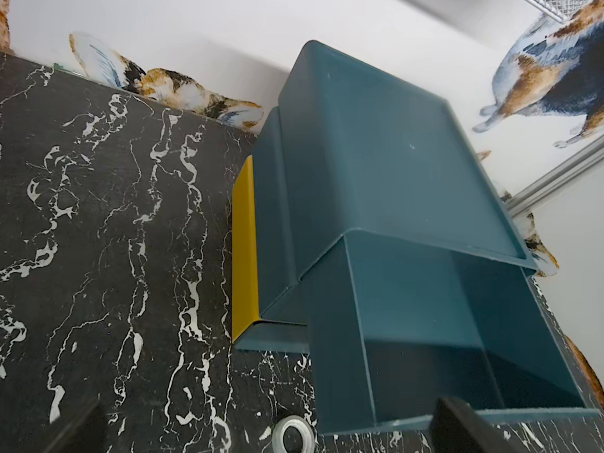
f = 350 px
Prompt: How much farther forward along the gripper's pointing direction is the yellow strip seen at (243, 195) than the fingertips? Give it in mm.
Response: 328 mm

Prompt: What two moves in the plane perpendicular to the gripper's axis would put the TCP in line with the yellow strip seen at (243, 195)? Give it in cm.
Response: 4 cm to the left and 8 cm down

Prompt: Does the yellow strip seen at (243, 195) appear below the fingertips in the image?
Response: no

